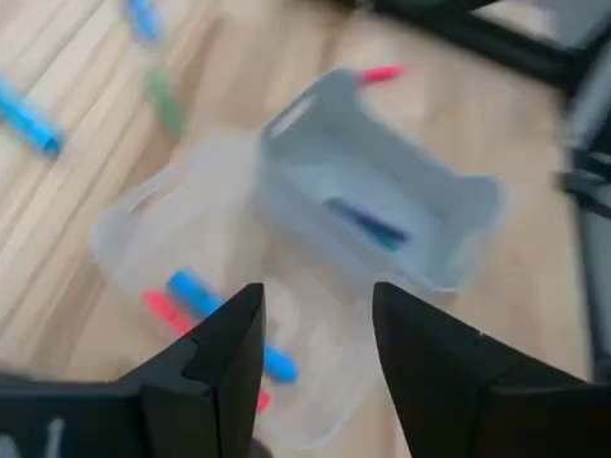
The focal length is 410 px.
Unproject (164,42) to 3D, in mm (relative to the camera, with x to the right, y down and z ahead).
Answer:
(-153, -202, 439)

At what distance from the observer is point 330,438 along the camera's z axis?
312 millimetres

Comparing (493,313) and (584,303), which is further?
(584,303)

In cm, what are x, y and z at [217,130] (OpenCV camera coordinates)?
(-8.9, -9.8, 40.8)

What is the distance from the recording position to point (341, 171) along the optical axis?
426mm

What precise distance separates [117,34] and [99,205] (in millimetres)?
206

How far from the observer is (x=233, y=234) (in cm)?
36.2

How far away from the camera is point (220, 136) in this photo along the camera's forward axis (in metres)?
0.406

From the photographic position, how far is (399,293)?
0.099 metres

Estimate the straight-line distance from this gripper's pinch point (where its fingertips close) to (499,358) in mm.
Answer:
50

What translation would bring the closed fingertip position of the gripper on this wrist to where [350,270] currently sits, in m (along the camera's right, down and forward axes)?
(0.031, 0.013, 0.221)

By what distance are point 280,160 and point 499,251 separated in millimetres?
249

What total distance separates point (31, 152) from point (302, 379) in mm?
300

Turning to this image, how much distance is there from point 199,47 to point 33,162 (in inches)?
8.45

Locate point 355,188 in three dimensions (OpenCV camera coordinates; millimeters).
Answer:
(50, -41, 421)

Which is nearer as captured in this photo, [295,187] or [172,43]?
[295,187]

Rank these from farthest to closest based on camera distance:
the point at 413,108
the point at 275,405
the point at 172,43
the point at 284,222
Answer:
1. the point at 413,108
2. the point at 172,43
3. the point at 284,222
4. the point at 275,405

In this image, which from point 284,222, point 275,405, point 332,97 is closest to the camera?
point 275,405

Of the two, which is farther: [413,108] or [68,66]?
[413,108]

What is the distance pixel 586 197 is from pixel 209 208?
0.451m

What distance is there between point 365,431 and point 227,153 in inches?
10.79

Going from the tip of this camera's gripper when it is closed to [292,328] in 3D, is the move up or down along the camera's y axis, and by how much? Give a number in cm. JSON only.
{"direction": "down", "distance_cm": 6.3}

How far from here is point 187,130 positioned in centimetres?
39.8

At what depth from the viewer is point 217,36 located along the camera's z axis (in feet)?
1.528

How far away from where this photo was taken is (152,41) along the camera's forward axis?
1.424 feet

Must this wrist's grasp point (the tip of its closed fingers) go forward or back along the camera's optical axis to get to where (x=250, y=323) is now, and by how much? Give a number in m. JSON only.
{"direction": "back", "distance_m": 0.030}

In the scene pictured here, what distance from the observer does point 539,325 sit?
41.6 cm
